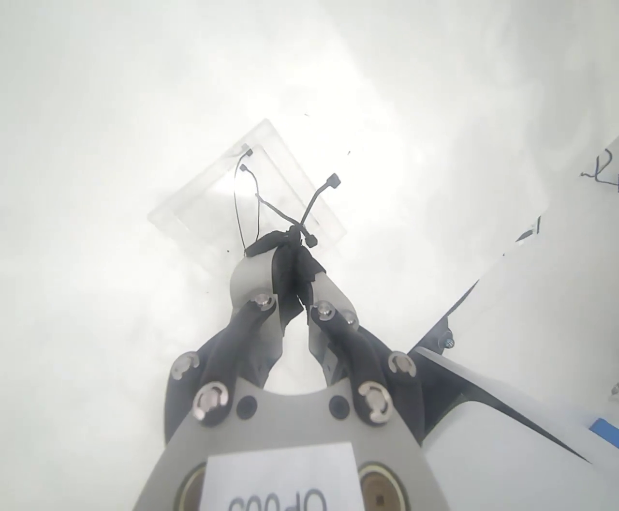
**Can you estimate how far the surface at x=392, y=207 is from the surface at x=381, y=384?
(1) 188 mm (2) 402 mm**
(1) 188 mm

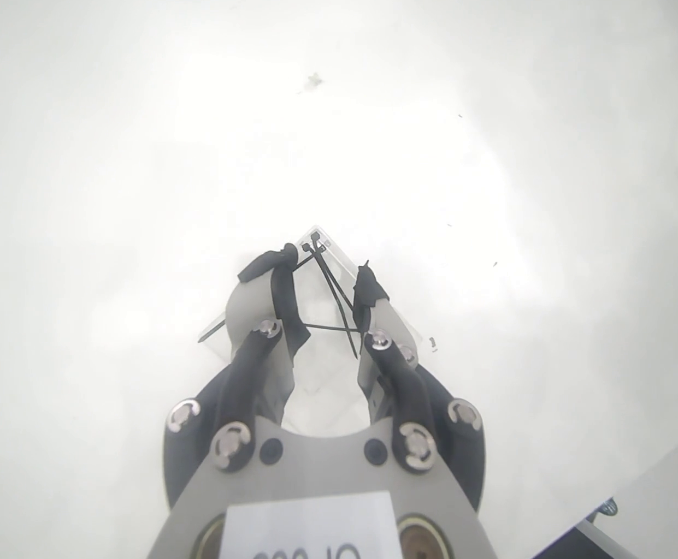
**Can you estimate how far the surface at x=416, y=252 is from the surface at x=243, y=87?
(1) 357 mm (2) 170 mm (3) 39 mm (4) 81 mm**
(2) 170 mm

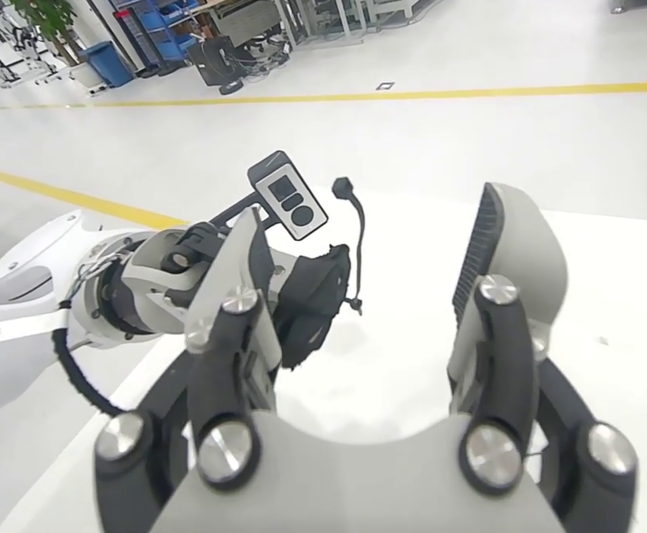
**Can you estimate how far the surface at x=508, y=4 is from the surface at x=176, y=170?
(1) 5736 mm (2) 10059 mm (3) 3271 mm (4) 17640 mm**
(3) 3271 mm

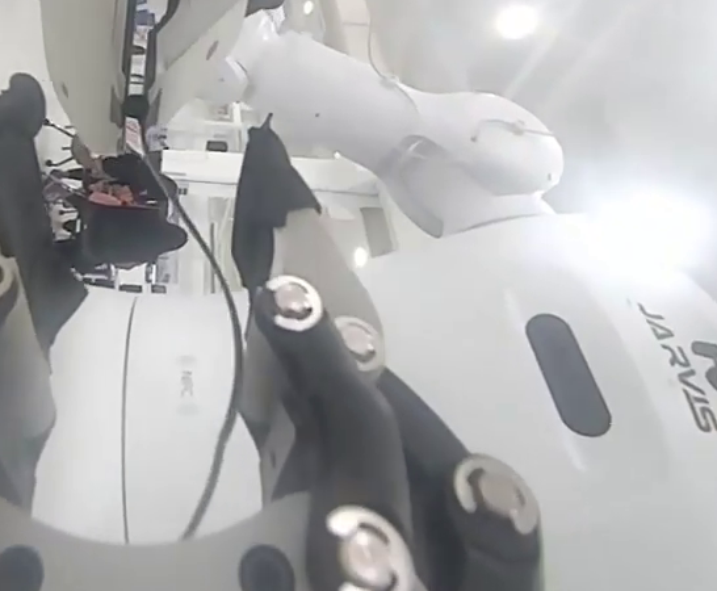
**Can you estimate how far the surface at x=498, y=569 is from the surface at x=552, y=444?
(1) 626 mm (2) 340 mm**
(2) 340 mm

